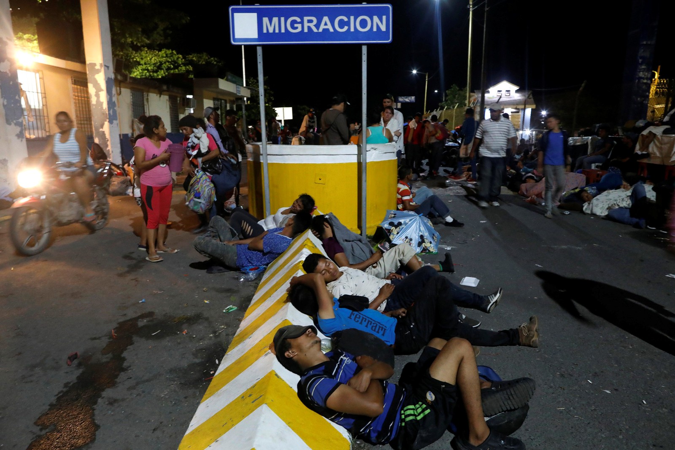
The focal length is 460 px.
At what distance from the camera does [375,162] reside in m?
7.05

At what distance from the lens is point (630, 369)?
3.46 meters

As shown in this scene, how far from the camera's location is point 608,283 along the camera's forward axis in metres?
5.28

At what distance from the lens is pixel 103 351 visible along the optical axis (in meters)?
3.90

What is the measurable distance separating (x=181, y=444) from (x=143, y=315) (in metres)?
2.41

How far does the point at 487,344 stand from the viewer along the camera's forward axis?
380 cm

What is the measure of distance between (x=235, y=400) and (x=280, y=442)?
21.3 inches

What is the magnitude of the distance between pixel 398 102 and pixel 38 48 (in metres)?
19.9

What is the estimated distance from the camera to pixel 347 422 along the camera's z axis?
2609 millimetres

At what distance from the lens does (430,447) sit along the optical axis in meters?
2.75

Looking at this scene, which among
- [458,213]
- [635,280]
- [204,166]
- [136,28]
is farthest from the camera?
[136,28]

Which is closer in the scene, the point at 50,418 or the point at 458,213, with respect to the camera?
the point at 50,418

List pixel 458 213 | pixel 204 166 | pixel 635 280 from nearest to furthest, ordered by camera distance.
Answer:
pixel 635 280 → pixel 204 166 → pixel 458 213

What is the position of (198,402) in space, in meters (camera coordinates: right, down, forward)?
(-0.98, 1.24, 3.19)

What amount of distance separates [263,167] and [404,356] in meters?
3.90

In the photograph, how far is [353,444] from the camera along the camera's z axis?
279 cm

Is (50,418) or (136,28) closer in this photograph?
(50,418)

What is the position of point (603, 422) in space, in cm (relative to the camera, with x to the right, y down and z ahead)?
(167, 124, 285)

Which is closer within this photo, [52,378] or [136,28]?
[52,378]

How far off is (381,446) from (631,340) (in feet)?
8.36

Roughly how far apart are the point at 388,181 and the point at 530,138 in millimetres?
19974

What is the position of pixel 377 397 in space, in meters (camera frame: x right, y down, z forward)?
(0.22, 0.95, 2.50)

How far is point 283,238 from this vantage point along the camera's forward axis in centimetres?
567
